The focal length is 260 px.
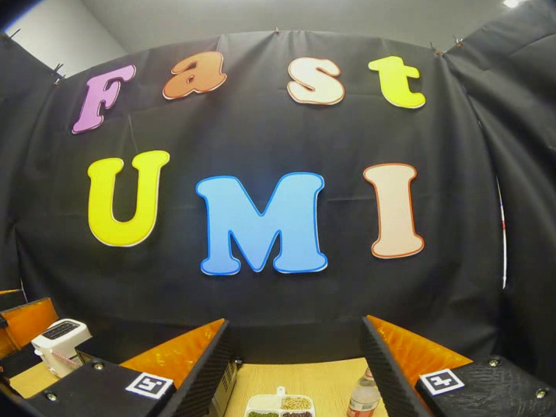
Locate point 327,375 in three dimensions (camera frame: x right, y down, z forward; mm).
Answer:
(133, 531, 540)

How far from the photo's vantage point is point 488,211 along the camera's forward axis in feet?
1.739

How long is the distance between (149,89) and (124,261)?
0.637 meters

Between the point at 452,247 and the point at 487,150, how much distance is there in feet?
1.165

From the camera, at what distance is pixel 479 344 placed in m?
0.484

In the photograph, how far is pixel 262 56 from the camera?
62.6 cm

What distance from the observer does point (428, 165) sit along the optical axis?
57.5cm

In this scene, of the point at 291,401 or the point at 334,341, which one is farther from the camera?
the point at 334,341

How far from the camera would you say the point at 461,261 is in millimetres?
550

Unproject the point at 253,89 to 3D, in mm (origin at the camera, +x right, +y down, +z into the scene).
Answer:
(-71, -377, 622)

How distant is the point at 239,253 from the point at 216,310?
205 millimetres

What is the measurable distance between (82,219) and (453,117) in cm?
121.7

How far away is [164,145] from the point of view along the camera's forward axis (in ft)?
2.126

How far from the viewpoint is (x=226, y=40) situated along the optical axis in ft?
2.095

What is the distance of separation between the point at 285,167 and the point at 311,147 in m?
0.088

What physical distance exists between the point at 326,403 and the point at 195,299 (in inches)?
18.85

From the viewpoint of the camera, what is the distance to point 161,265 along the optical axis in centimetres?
64.5

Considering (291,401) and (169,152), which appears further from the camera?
(169,152)

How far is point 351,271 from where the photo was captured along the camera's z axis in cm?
59.6

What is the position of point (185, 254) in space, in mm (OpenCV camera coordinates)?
(-257, 139, 642)
